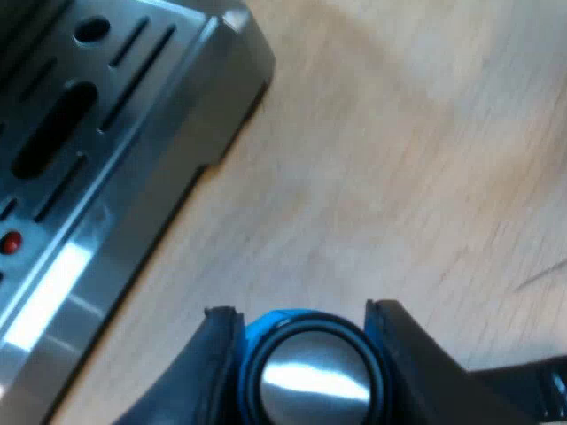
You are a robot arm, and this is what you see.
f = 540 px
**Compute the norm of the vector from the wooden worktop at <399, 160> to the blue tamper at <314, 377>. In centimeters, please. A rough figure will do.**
21 centimeters

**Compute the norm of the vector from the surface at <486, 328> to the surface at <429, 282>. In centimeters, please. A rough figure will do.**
3 centimeters

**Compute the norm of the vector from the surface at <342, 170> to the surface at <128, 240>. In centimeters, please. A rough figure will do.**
12 centimeters

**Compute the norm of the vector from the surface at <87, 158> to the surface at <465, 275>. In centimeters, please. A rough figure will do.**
18 centimeters

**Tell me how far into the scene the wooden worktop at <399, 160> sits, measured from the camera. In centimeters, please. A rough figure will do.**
29 centimeters

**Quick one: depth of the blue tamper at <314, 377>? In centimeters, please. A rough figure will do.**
9 centimeters

